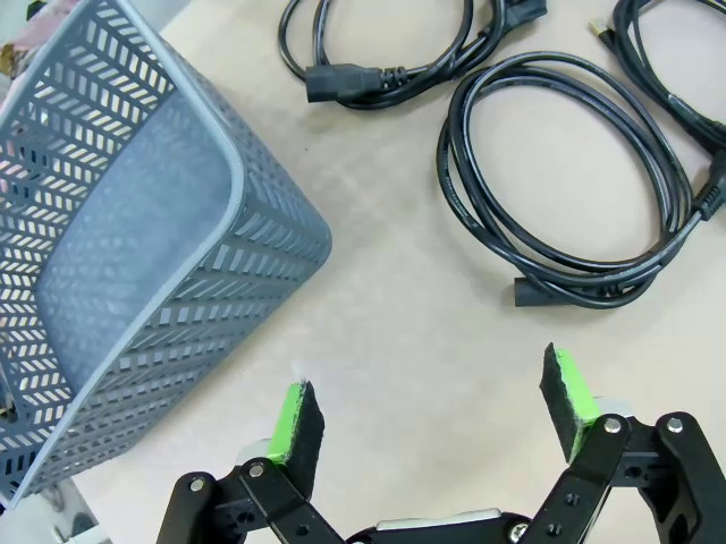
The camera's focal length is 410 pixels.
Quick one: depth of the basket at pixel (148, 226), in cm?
29.2 cm
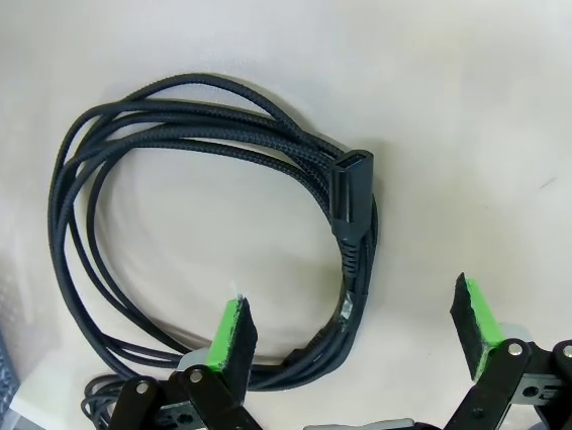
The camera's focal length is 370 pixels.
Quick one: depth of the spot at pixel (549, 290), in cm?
17.0 cm
